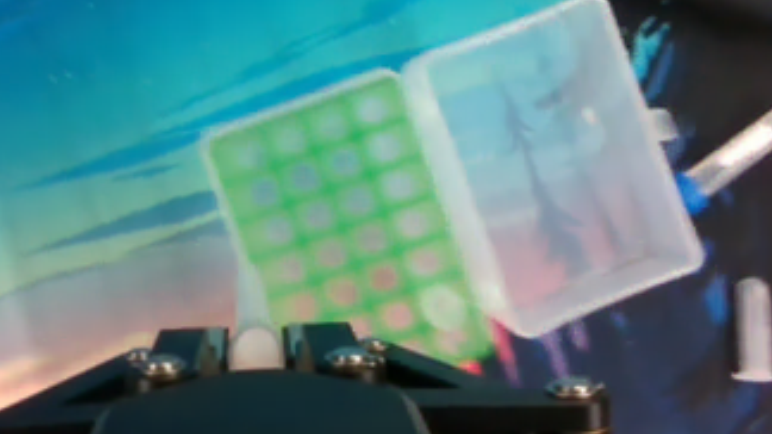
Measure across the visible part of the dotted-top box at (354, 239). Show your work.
Real span ≈ 8.0 cm
Edge pixels: (258, 273), (442, 209)
Apparent span = √((442 - 258)² + (273 - 209)²) = 195 px
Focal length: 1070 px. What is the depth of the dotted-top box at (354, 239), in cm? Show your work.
Depth = focal length · real span / apparent span = 1070 · 8.0 / 195 = 43.9 cm
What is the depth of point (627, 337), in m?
0.575
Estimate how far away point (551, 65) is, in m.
0.577
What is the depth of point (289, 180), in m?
0.440
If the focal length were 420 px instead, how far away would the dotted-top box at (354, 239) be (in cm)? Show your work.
Depth = focal length · real span / apparent span = 420 · 8.0 / 195 = 17.2 cm
